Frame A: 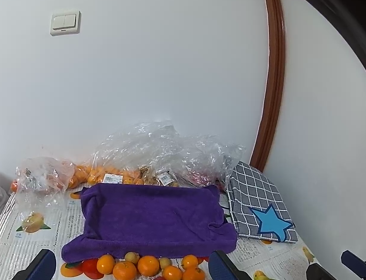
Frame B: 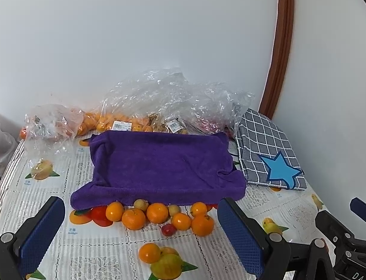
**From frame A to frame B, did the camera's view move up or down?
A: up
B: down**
B: down

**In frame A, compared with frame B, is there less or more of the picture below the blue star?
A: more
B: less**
B: less

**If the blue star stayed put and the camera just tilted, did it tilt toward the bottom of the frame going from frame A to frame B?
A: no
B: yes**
B: yes

